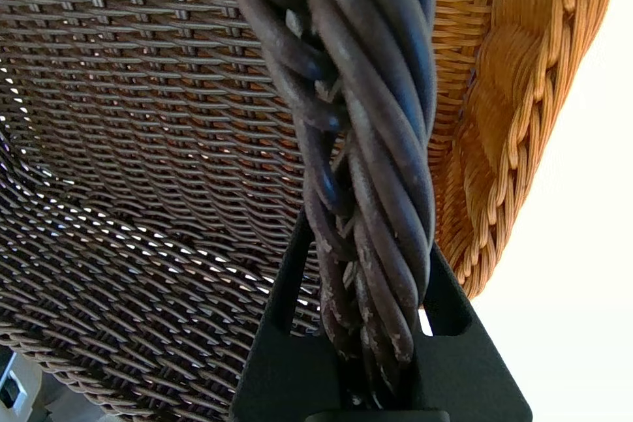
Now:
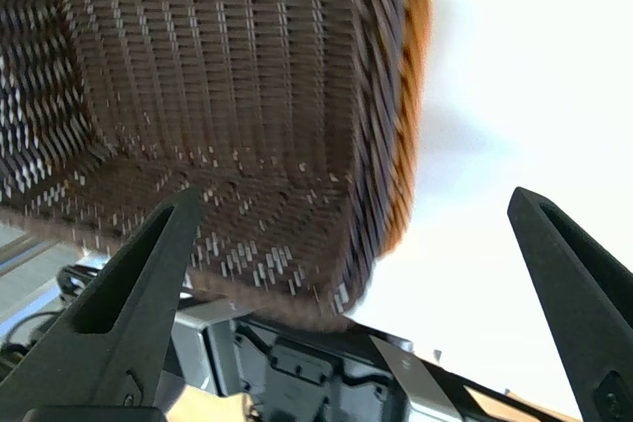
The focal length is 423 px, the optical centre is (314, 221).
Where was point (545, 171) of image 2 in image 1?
[625, 212]
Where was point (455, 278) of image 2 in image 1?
[492, 310]
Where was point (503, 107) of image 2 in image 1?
[590, 133]
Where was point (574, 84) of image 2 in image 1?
out of view
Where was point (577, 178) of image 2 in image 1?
out of view
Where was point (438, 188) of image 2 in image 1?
hidden
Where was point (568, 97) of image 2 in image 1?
out of view
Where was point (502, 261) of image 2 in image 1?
[550, 300]
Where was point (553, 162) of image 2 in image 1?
out of view
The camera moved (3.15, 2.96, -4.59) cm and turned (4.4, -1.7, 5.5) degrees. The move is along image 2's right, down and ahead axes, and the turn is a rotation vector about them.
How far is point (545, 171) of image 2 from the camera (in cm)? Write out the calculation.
Match in image 1: (625, 212)
Lens distortion: small
With the camera's turn undone = (625, 212) rotated by (-4.4, 1.7, -5.5) degrees = (644, 214)
Parallax in x = 644 - 545 = 99 px
Pixels from centre = 644 - 314 = 330 px
Depth = (focal length * move right - pixels from centre * move ahead) / parallax = (423 * 3.15 - 330 * (-4.59)) / 99 = (1332.45 - (-1514.7)) / 99 = 2847.15 / 99 = 28.8 cm
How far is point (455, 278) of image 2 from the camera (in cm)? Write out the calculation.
Match in image 1: (492, 310)
Lens distortion: small
With the camera's turn undone = (492, 310) rotated by (-4.4, 1.7, -5.5) degrees = (520, 327)
Parallax in x = 520 - 455 = 65 px
Pixels from centre = 520 - 314 = 206 px
Depth = (focal length * move right - pixels from centre * move ahead) / parallax = (423 * 3.15 - 206 * (-4.59)) / 65 = (1332.45 - (-945.54)) / 65 = 2277.99 / 65 = 35.0 cm
